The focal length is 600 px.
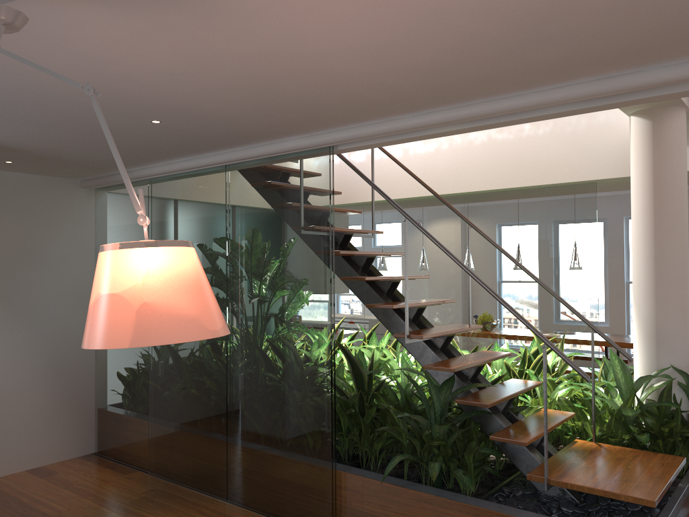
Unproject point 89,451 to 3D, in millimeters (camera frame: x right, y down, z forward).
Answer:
(-2186, 1655, 5121)

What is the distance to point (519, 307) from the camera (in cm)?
533

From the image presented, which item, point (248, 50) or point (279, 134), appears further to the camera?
point (279, 134)

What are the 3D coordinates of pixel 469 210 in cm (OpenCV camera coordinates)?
(118, -45, 564)

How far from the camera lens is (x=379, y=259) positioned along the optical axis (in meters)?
6.28

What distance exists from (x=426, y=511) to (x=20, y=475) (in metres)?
3.28

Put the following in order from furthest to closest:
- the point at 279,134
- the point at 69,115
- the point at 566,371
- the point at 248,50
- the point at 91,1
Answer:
1. the point at 566,371
2. the point at 279,134
3. the point at 69,115
4. the point at 248,50
5. the point at 91,1

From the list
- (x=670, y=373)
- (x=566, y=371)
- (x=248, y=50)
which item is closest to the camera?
(x=248, y=50)

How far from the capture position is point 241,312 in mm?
3952

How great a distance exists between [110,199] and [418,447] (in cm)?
333

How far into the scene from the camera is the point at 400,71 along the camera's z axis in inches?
93.4

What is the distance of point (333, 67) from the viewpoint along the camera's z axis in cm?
232

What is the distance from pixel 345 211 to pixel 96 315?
3174mm

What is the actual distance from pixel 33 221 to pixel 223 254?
1.84 metres

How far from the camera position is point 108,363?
16.5 feet

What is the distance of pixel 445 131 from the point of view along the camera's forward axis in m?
3.08

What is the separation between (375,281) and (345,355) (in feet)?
1.77

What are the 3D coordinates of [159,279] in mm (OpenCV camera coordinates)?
(-425, 49, 1372)

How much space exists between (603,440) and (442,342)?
115 centimetres

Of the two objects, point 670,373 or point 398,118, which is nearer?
point 398,118

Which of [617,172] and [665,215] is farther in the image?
[617,172]

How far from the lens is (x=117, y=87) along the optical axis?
255 centimetres

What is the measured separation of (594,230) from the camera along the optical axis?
16.2ft
